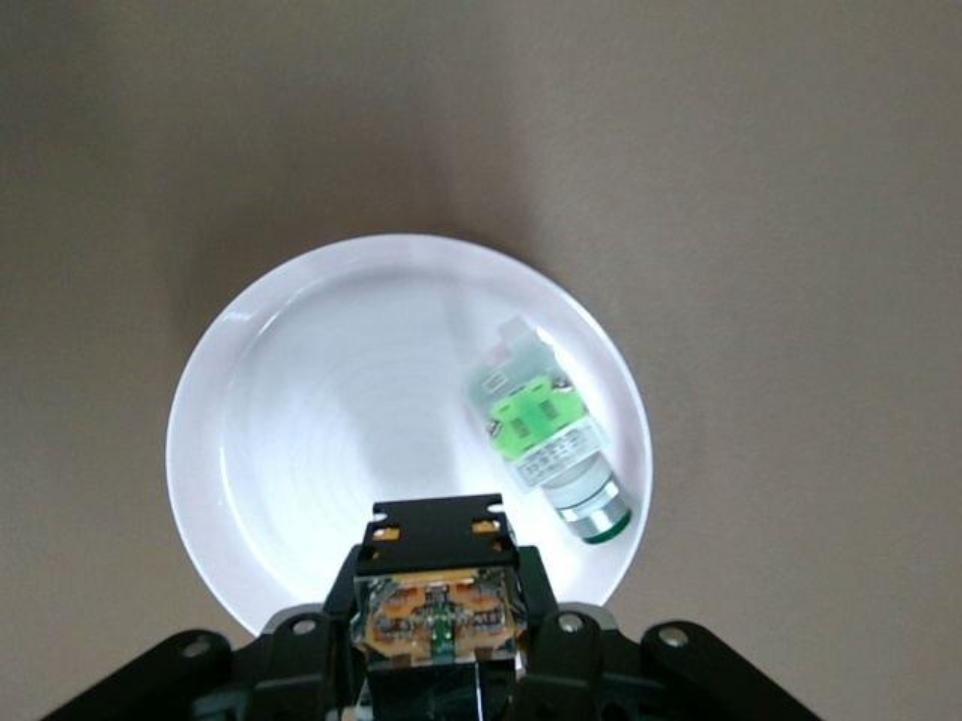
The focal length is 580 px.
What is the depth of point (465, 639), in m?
0.12
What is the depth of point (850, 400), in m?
0.23
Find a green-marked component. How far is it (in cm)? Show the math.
Position in the image: (543, 406)
Edge pixels: (491, 440), (573, 387)
Size in pixels = √((573 - 491)² + (440 - 387)²) = 98 px
Physical size ≈ 3.4 cm
Depth = focal length · physical size / size in pixels = 580 · 3.4 / 98 = 20.1 cm
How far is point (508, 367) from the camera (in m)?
0.21
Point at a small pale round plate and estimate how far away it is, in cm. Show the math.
Position in the image: (319, 409)
Edge pixels: (168, 447), (643, 406)
Size in pixels = √((643 - 168)² + (447 - 406)²) = 477 px
Physical size ≈ 18.0 cm
Depth = focal length · physical size / size in pixels = 580 · 18.0 / 477 = 21.9 cm
